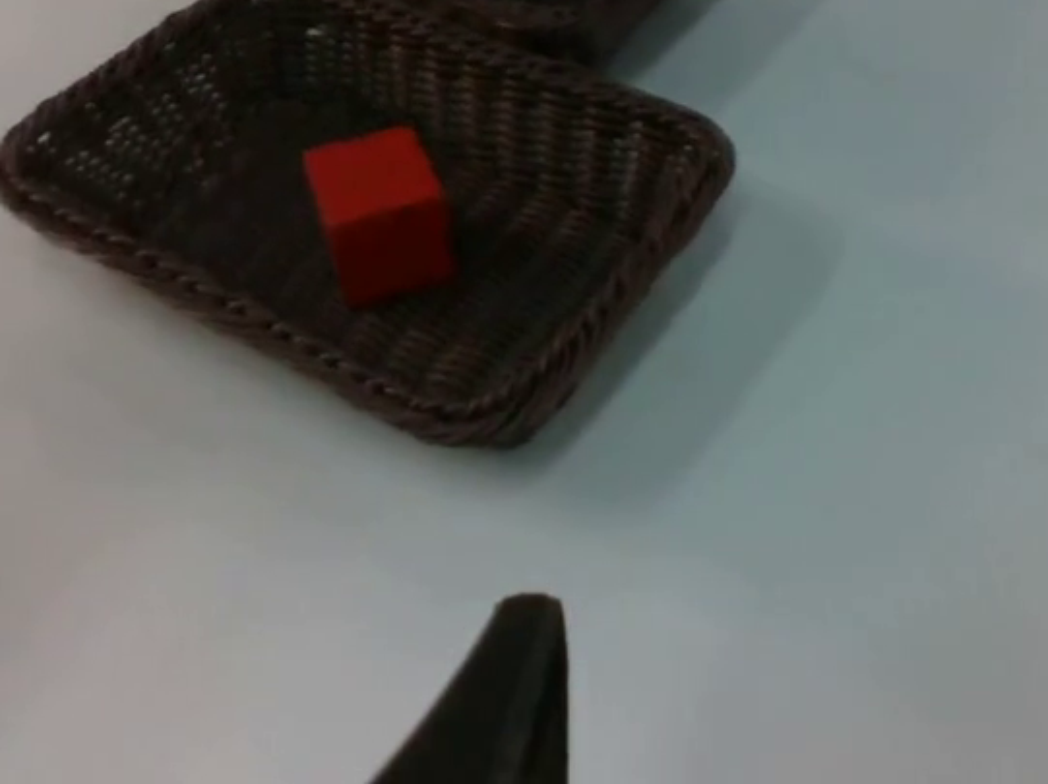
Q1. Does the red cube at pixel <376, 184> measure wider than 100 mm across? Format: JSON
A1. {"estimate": false}

